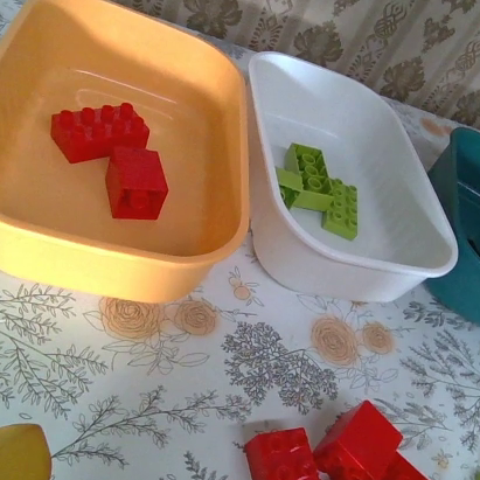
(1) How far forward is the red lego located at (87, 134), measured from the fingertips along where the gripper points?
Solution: 26.6 centimeters
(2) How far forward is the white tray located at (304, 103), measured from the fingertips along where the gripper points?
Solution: 42.8 centimeters
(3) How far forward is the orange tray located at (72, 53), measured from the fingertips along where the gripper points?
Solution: 34.0 centimeters
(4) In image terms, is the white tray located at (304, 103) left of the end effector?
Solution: no
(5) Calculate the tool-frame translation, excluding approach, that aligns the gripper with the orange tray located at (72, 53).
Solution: 16.0 centimeters to the left, 7.5 centimeters up
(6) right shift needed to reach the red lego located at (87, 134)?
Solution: no
